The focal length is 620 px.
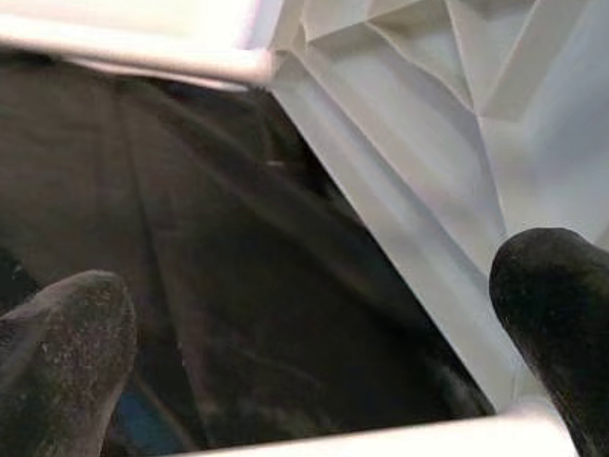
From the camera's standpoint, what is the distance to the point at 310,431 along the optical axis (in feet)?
1.05

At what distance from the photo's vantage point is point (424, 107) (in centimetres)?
43.1

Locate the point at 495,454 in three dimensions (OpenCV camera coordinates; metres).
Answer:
(0.087, 0.103, 0.289)

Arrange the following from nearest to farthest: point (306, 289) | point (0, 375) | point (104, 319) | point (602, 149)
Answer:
1. point (0, 375)
2. point (104, 319)
3. point (602, 149)
4. point (306, 289)

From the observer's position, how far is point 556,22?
1.086 ft

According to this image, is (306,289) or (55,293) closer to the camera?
(55,293)

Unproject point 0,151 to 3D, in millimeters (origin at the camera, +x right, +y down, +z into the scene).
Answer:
(-218, -56, 431)

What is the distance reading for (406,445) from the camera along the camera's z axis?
0.907 ft

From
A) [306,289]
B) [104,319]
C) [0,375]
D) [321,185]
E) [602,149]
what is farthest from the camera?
[321,185]

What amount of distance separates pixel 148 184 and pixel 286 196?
0.12m

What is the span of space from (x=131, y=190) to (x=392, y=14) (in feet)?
0.79

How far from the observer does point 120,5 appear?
576 millimetres

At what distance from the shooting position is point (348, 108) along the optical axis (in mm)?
526

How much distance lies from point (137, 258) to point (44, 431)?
0.33 meters

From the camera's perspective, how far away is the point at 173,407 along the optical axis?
0.30 meters

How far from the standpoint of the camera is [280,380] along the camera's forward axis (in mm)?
345

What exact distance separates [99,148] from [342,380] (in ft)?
0.90

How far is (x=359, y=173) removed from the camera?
50.0 cm

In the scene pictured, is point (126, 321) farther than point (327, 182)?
No

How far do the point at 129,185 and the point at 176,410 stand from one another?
215 millimetres

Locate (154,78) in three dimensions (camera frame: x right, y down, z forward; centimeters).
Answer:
(-15.4, -15.5, 62.9)

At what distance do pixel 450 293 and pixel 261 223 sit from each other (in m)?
0.16

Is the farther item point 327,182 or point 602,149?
point 327,182
